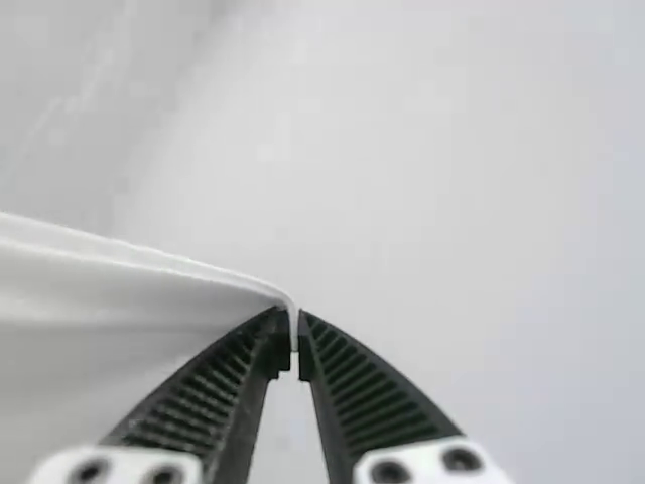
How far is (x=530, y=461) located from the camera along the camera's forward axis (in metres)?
0.317

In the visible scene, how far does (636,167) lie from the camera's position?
0.328 meters

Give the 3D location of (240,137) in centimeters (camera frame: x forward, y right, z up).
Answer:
(50.5, -8.4, 10.9)

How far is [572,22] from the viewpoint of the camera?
1.201 ft

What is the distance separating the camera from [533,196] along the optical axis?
0.350 meters

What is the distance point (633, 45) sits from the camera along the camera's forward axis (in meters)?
0.341

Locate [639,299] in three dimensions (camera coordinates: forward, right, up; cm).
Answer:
(31.3, 22.1, -4.3)

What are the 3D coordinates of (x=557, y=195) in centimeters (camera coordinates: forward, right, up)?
(34.4, 18.1, 3.1)

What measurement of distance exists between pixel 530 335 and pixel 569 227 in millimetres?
84

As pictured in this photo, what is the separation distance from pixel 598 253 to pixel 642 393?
0.097m

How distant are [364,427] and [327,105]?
16.29 inches

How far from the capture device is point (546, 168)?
1.152 ft

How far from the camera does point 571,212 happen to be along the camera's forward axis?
0.338 meters

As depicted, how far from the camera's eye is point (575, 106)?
352 mm

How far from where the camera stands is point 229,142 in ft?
1.675
